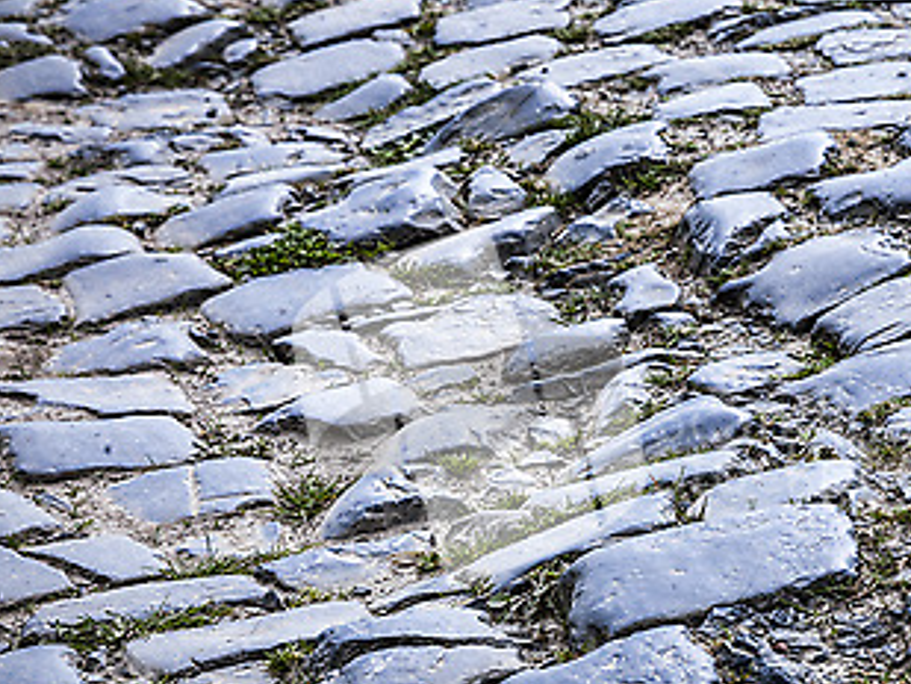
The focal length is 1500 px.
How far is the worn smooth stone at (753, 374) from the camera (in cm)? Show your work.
Opposite edges: (688, 383), (804, 363)
Actual size ≈ 26.0 cm
Size in pixels = √((804 - 688)² + (383 - 363)²) = 118 px
Distance = focal length · actual size / size in pixels = 1500 · 26.0 / 118 = 330.5 cm
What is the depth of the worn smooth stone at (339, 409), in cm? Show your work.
Opposite edges: (258, 429), (415, 395)
Actual size ≈ 37.0 cm
Size in pixels = √((415 - 258)² + (429 - 395)²) = 161 px
Distance = focal length · actual size / size in pixels = 1500 · 37.0 / 161 = 344.7 cm
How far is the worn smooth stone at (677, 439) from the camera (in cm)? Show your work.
Opposite edges: (584, 459), (748, 414)
Actual size ≈ 34.6 cm
Size in pixels = √((748 - 584)² + (459 - 414)²) = 170 px
Distance = focal length · actual size / size in pixels = 1500 · 34.6 / 170 = 305.3 cm
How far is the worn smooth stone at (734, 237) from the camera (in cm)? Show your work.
Opposite edges: (685, 246), (784, 207)
Actual size ≈ 27.7 cm
Size in pixels = √((784 - 685)² + (246 - 207)²) = 106 px
Distance = focal length · actual size / size in pixels = 1500 · 27.7 / 106 = 392.0 cm
